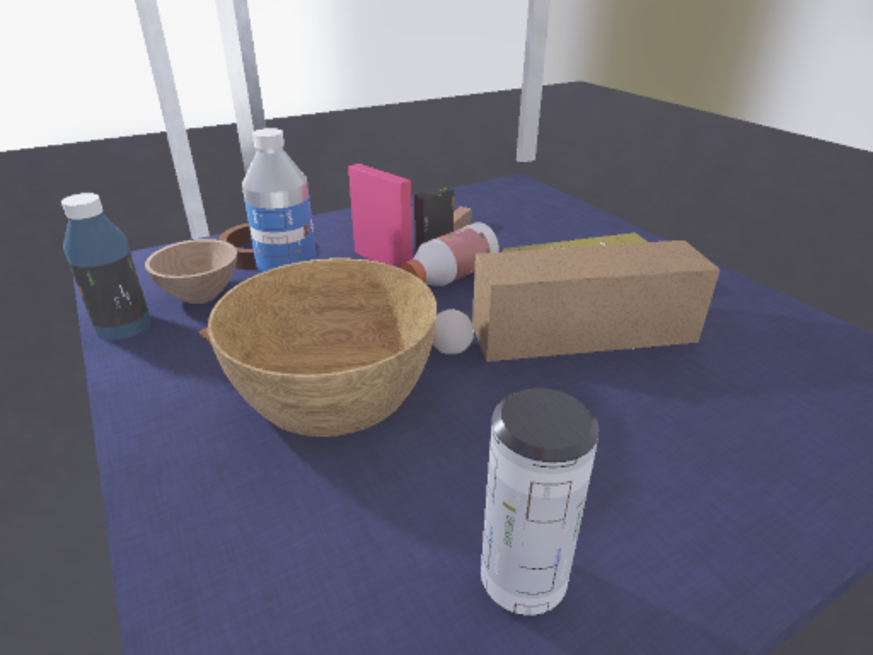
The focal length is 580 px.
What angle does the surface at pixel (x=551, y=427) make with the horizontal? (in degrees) 0
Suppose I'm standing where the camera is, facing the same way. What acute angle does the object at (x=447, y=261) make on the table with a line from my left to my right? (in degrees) 44
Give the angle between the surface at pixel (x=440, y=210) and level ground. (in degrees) 90
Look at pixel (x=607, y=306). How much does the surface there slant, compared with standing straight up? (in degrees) 0
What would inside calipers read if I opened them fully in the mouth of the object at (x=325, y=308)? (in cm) 18.0
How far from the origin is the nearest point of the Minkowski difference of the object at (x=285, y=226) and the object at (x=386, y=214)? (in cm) 6.6
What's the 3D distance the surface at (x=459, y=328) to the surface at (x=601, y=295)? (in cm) 13.3
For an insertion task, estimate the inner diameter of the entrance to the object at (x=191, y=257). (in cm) 8.5
